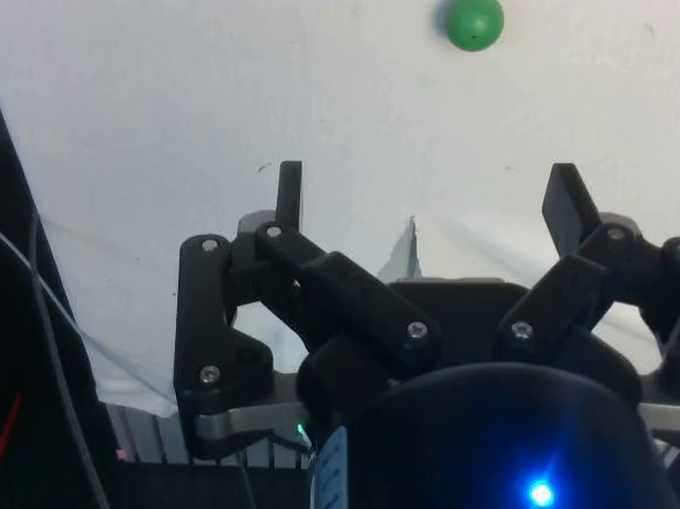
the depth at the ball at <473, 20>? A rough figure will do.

0.52 metres

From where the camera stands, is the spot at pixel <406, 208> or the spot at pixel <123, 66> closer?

the spot at pixel <123, 66>

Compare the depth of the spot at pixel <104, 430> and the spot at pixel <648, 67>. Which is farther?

the spot at pixel <104, 430>

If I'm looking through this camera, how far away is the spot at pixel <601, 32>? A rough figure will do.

0.56 metres

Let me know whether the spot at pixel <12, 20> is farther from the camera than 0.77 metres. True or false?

false

